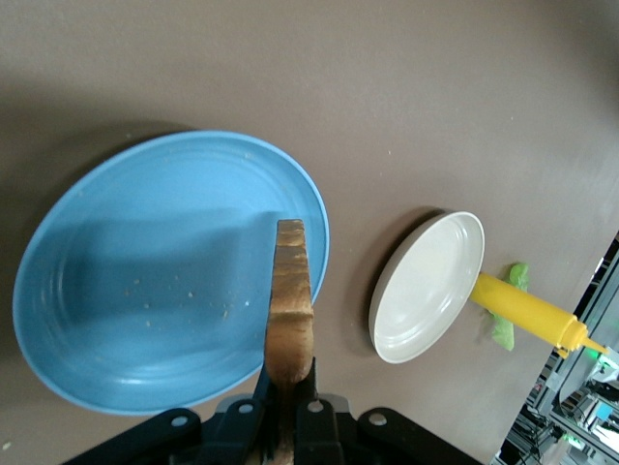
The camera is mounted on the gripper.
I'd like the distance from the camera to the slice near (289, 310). Looks like 13.8 centimeters.
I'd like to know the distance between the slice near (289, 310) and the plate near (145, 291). They're about 14.4 centimeters apart.
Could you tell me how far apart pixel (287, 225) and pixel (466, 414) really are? Estimated: 87.9 centimeters.
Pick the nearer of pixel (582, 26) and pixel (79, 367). Pixel (79, 367) is closest.
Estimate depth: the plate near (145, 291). Depth: 24.1 centimeters.
